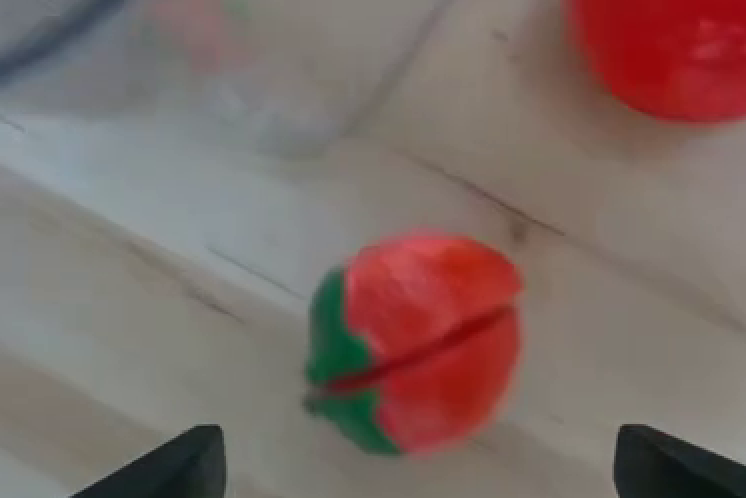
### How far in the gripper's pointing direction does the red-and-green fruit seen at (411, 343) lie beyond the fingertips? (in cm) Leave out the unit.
1.3

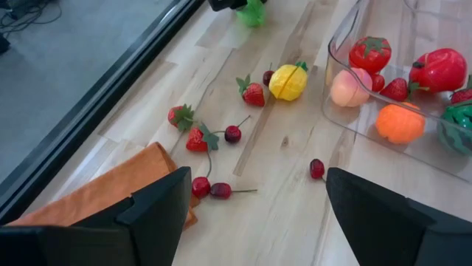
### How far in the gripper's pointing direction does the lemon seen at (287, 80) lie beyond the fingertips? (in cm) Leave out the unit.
24.1

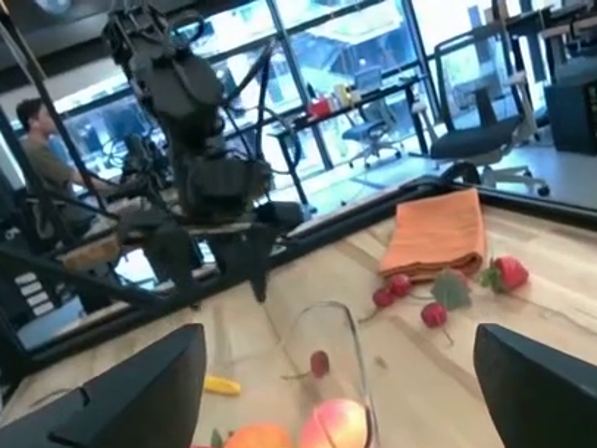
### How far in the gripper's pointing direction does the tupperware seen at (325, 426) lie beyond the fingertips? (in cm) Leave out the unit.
15.4

